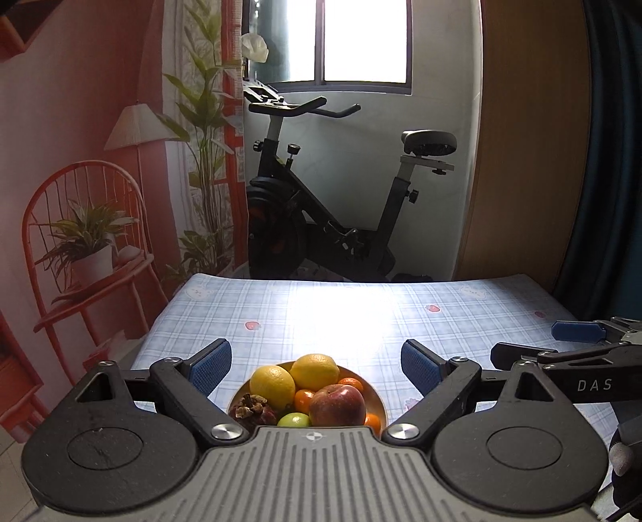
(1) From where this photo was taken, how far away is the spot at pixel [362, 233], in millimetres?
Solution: 1145
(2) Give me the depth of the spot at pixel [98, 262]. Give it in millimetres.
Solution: 635
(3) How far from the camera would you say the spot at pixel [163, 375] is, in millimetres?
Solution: 81
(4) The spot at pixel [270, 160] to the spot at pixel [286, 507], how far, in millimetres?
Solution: 1242
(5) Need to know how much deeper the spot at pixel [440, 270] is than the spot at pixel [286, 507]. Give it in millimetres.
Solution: 1352
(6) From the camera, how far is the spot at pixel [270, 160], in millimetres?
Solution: 1164
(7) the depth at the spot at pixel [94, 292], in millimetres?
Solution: 634
